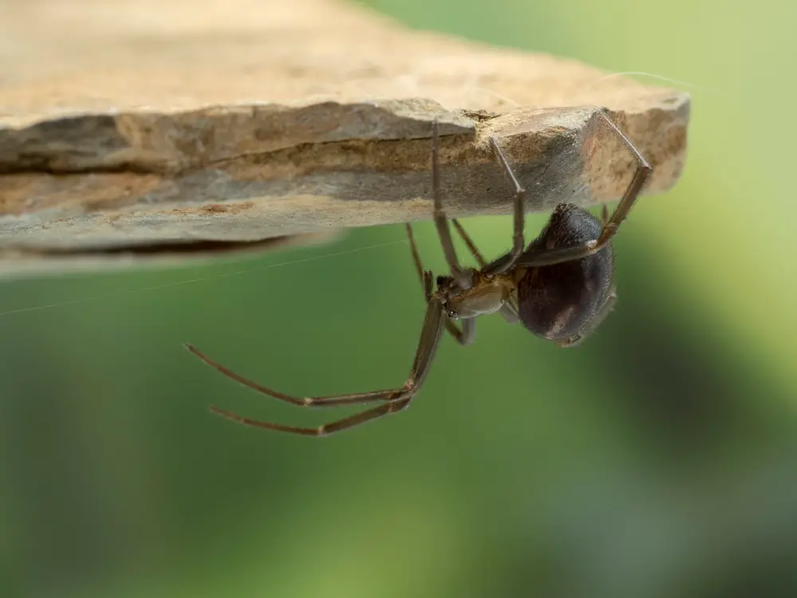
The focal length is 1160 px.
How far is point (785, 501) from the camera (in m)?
0.086
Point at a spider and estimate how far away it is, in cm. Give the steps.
Pixel: (500, 286)
Opposite edges: (242, 423), (650, 171)
Apparent span = √((650 - 242)² + (423 - 171)²) = 480 px
Physical span ≈ 2.6 cm
Distance = focal length × physical span / apparent span = 1160 × 2.6 / 480 = 6.3 cm
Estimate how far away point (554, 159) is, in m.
0.054
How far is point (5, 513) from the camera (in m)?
0.088
